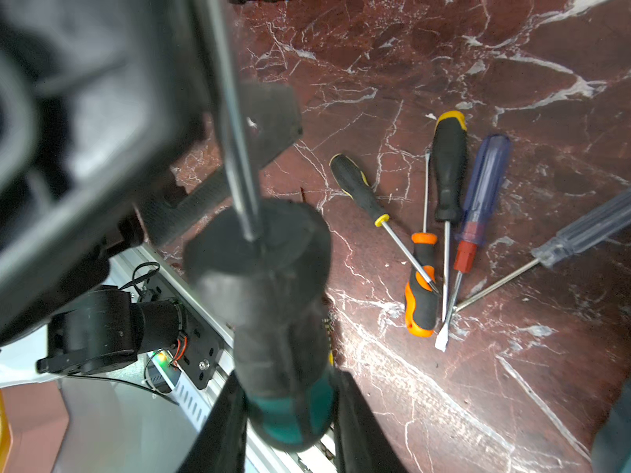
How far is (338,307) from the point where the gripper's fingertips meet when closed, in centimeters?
18.6

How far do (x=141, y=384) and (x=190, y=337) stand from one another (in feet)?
0.474

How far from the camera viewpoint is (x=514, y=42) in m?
0.233

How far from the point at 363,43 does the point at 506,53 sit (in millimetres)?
136

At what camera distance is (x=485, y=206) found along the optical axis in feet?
0.714

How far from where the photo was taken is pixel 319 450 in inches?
2.42

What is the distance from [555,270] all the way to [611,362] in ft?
0.194

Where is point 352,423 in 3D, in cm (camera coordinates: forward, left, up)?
(6.5, -0.9, -4.2)

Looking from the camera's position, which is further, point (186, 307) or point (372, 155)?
point (186, 307)

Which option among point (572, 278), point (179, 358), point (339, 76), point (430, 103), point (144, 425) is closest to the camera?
point (572, 278)

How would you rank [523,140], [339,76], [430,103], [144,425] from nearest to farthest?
1. [523,140]
2. [430,103]
3. [339,76]
4. [144,425]

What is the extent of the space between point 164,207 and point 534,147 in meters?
0.264

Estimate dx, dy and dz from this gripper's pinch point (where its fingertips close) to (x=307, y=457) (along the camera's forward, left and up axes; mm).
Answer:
(179, 3, -161)

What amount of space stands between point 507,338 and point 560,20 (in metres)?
0.234

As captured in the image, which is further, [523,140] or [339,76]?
[339,76]

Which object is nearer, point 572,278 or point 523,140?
point 572,278

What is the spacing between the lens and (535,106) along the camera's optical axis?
0.730ft

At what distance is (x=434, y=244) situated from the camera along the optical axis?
235 millimetres

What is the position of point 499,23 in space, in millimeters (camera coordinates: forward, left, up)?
(240, -157, 171)

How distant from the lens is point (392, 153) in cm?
27.0

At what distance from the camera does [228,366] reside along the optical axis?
1.107 feet

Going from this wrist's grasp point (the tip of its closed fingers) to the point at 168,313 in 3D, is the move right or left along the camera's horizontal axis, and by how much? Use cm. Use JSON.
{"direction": "left", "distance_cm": 19.6}

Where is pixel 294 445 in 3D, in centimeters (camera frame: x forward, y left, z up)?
(7.2, 0.6, -5.2)

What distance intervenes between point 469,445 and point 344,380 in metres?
0.212

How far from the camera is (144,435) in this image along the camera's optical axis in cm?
39.2

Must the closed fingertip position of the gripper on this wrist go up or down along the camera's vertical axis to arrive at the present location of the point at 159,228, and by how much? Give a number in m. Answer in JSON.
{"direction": "up", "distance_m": 0.053}

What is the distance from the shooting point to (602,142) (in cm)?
20.3
